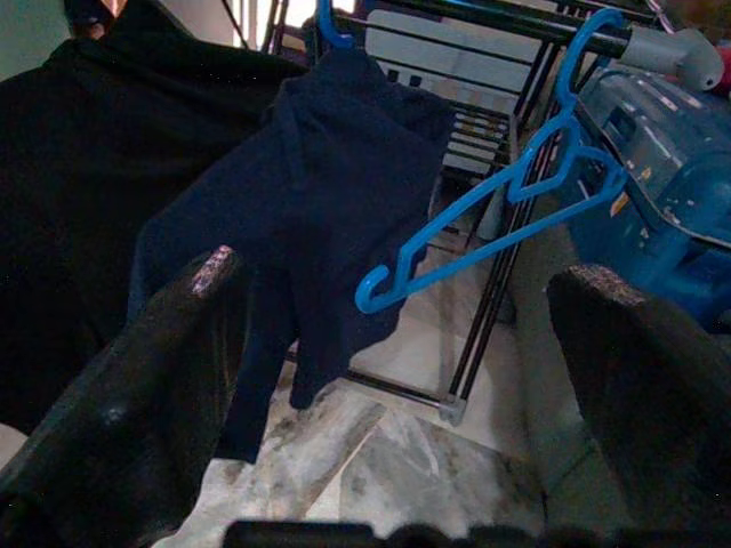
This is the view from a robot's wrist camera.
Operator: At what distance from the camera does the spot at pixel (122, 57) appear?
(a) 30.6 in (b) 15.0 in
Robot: (b) 15.0 in
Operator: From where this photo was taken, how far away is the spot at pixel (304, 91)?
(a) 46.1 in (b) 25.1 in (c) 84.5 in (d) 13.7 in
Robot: (d) 13.7 in
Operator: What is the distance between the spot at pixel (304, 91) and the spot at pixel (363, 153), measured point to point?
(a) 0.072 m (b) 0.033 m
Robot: (a) 0.072 m
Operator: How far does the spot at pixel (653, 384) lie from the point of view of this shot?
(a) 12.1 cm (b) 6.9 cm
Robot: (b) 6.9 cm
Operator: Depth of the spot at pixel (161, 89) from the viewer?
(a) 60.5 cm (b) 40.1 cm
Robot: (b) 40.1 cm
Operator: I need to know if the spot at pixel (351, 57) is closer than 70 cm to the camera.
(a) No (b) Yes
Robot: (b) Yes
